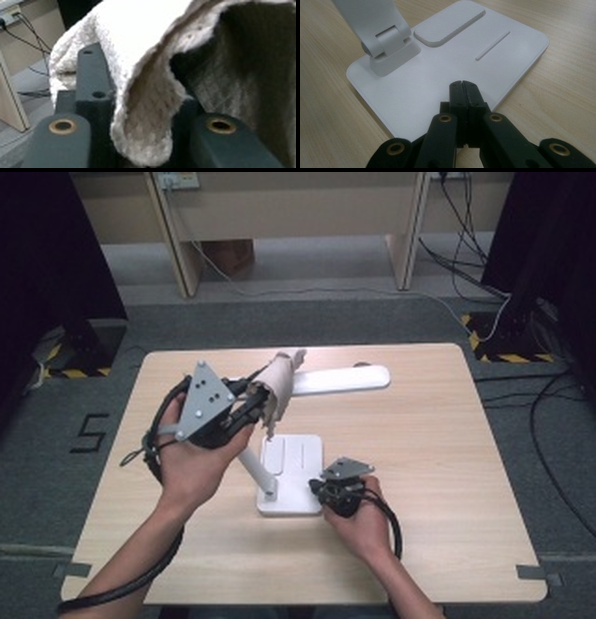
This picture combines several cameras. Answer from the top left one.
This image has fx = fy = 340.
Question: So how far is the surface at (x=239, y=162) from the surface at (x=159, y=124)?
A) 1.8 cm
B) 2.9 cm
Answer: A

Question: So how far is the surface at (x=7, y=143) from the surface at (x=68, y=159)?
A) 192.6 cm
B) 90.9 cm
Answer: A

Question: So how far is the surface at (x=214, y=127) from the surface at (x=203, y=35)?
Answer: 2.0 cm

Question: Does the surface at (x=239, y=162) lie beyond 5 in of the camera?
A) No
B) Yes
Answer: A

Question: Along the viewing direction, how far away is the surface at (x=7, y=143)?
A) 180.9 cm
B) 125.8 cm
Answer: A

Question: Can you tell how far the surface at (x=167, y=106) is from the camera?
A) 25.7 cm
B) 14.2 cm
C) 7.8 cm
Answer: C

